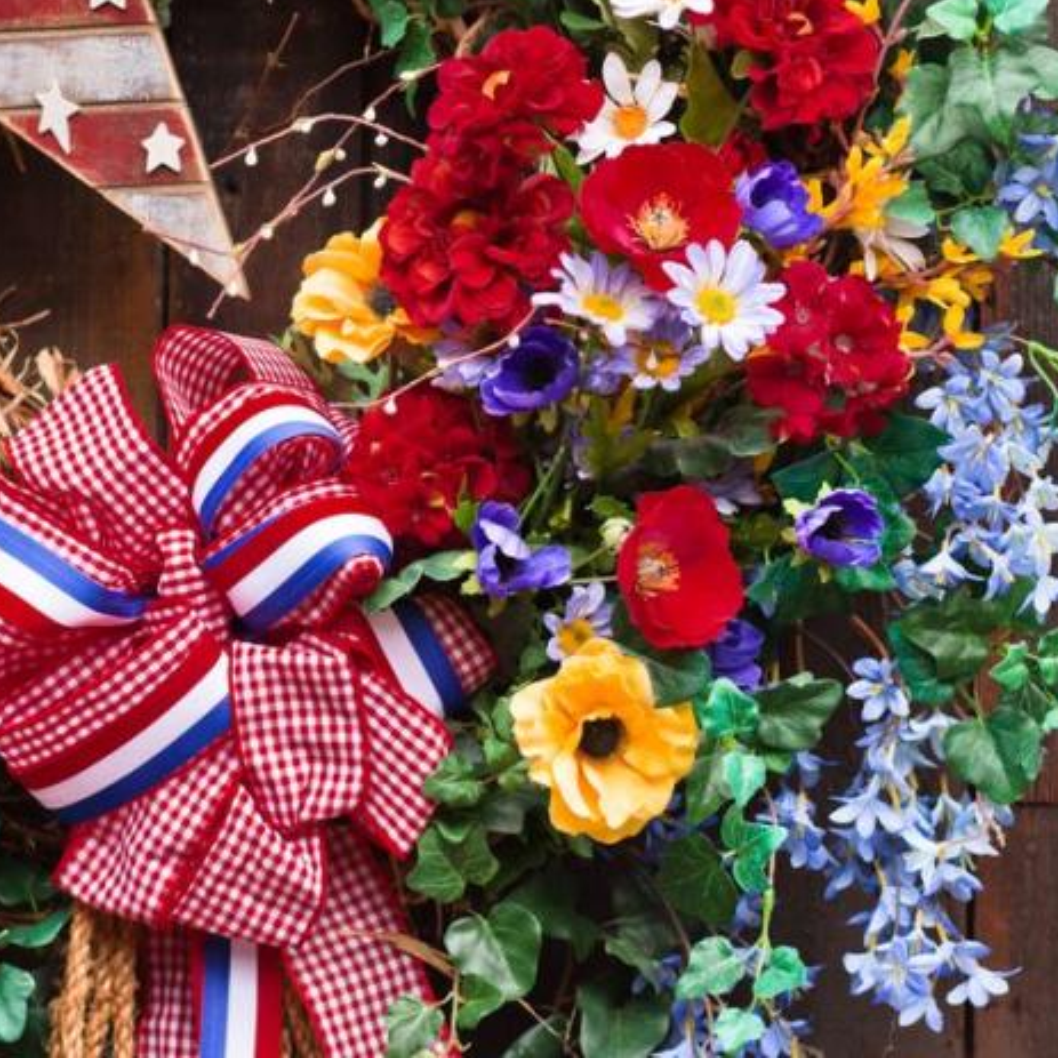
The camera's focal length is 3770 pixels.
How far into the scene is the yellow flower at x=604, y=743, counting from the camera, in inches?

Looks like 41.6 in.

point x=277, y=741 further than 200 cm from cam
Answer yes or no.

No.

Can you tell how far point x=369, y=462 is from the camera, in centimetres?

108.5 cm.

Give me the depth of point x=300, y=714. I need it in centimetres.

About 108.0 cm from the camera.

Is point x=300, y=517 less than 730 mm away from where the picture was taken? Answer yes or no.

No.

